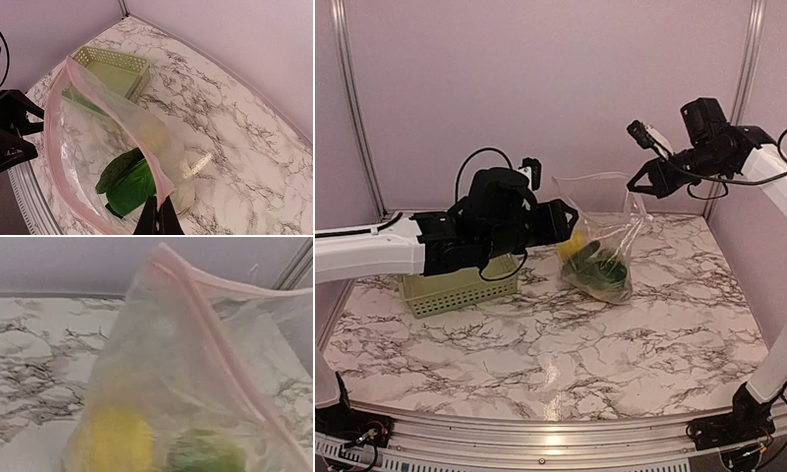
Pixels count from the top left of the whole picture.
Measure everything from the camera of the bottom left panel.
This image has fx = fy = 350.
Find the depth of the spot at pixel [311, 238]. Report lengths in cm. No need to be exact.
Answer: about 67cm
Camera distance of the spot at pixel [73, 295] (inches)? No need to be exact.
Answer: about 22in
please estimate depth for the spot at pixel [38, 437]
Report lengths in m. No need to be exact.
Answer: about 0.39m
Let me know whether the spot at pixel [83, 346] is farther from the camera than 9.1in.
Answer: yep
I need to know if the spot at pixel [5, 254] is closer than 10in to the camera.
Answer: nope
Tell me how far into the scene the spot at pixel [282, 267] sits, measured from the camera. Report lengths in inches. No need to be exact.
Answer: about 29in
